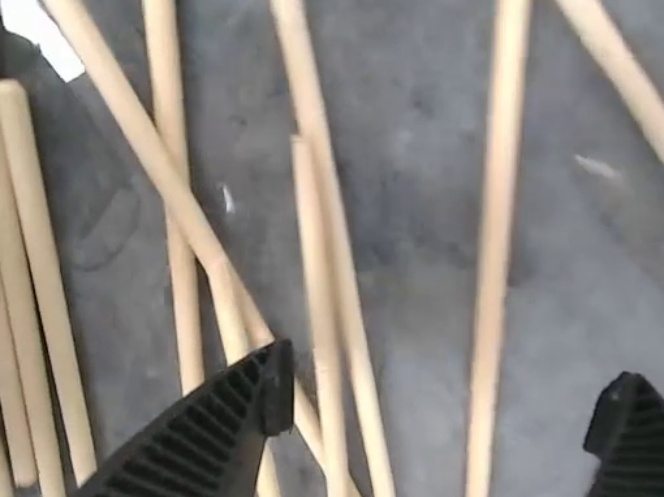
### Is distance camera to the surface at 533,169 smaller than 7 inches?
Yes

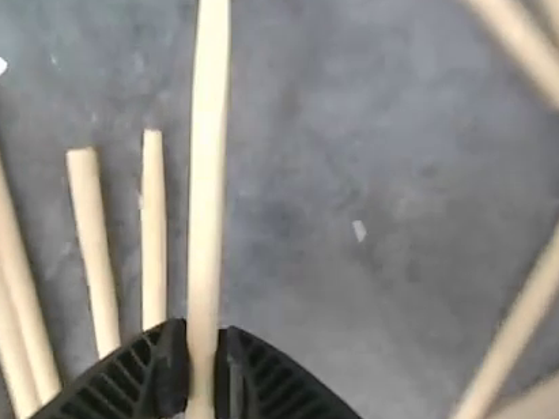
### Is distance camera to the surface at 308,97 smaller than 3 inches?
No

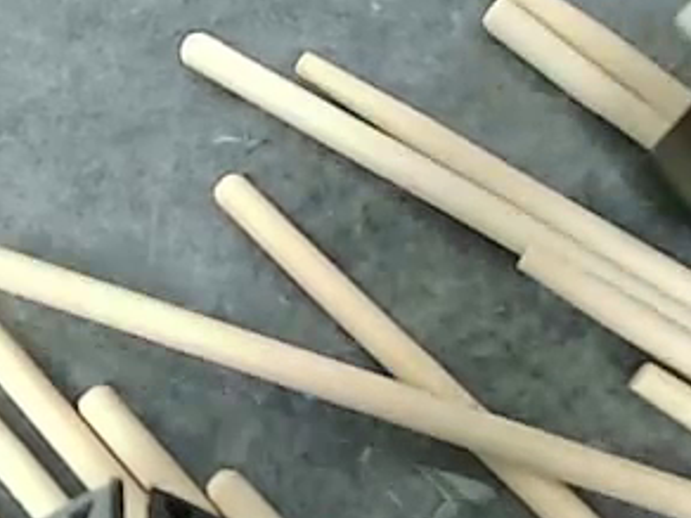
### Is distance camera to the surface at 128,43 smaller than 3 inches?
No

